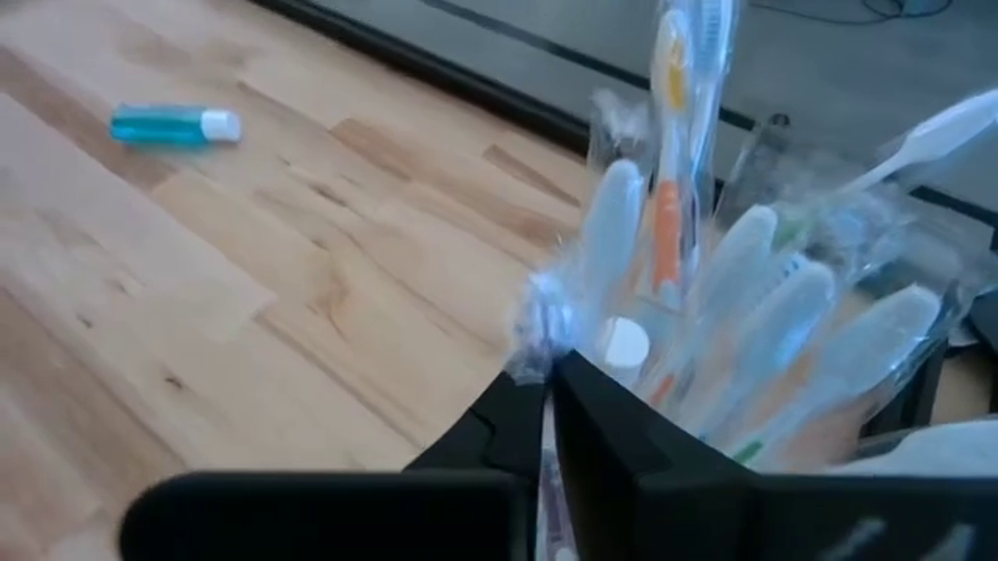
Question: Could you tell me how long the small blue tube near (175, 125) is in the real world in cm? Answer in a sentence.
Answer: It measures roughly 9.5 cm.

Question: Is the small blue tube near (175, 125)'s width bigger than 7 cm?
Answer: no

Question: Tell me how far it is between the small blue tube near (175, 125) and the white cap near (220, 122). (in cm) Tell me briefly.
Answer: Approximately 3.4 cm.

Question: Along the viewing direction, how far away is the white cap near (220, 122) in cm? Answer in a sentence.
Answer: Its depth is about 38.6 cm.

